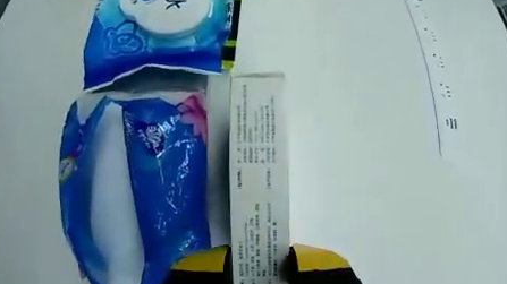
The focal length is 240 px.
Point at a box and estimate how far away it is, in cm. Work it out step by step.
Pixel: (258, 130)
Edges: (231, 191), (287, 190)
Apparent size = √((287 − 231)² + (191 − 190)²) = 56 px
Real size ≈ 2.6 cm
Distance = focal length × real size ÷ apparent size = 240 × 2.6 ÷ 56 = 11.1 cm
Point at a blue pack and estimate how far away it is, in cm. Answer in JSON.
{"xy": [162, 14], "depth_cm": 13.7}
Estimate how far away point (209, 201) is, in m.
0.159
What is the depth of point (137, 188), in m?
0.100
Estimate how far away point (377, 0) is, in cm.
22.9
